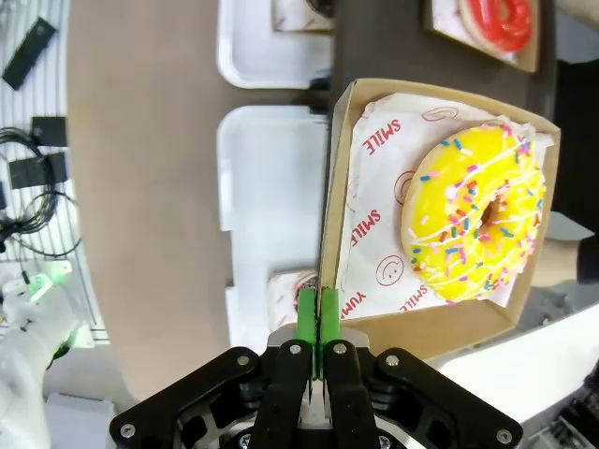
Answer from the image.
(1) Tell me the distance from the camera to the spot at (x=42, y=250).
Solution: I'd say 59.3 cm.
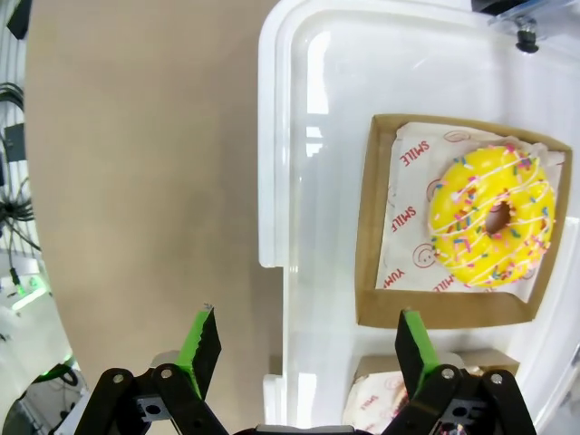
(2) Tell me the distance from the camera to the spot at (x=126, y=234).
Solution: I'd say 24.6 cm.
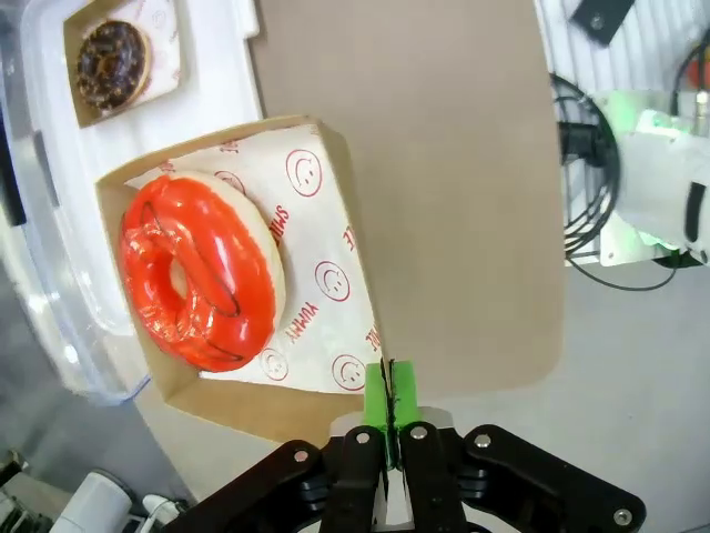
(3) Tell me the distance from the camera to the spot at (x=212, y=466).
Solution: I'd say 187.6 cm.
